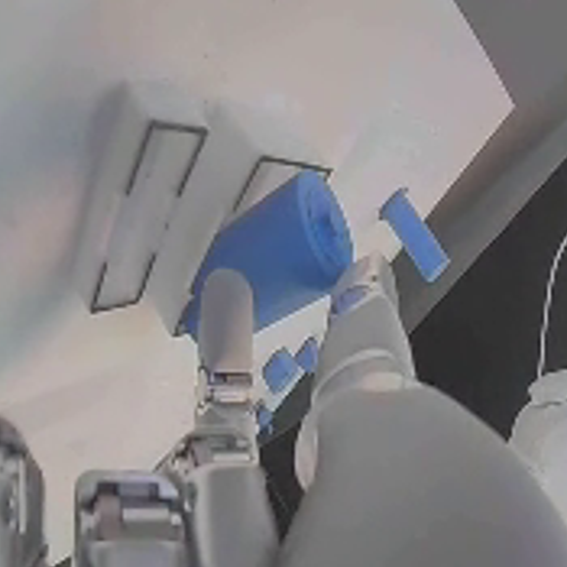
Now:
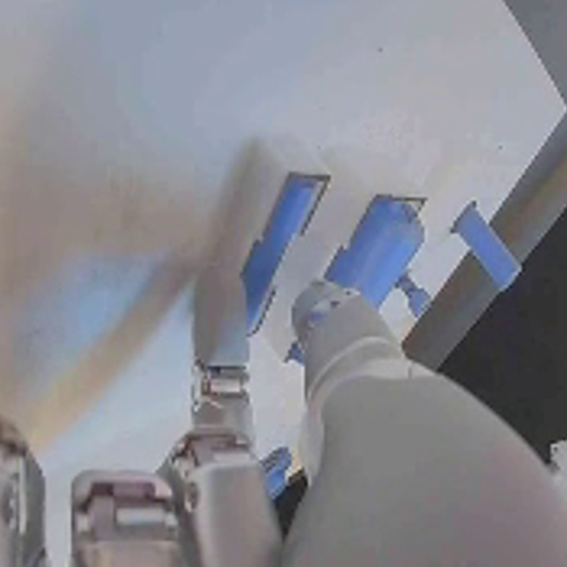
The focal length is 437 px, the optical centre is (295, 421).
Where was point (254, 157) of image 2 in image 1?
[130, 105]
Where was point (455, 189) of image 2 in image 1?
[380, 170]
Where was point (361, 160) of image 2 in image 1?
[266, 124]
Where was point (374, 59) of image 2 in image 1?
[278, 11]
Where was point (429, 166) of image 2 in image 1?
[350, 141]
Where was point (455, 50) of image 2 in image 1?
[379, 16]
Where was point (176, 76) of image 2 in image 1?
[31, 7]
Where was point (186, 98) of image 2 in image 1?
[44, 33]
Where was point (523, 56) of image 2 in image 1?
[462, 39]
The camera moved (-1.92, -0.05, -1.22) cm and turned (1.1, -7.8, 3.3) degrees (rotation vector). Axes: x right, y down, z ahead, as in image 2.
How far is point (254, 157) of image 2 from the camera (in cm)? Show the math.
Match in image 1: (130, 105)
Lens distortion: too large to triangulate
Depth ≈ 10.8 cm
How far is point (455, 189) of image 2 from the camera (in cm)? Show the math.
Match in image 1: (380, 170)
Lens distortion: too large to triangulate
Depth ≈ 21.4 cm
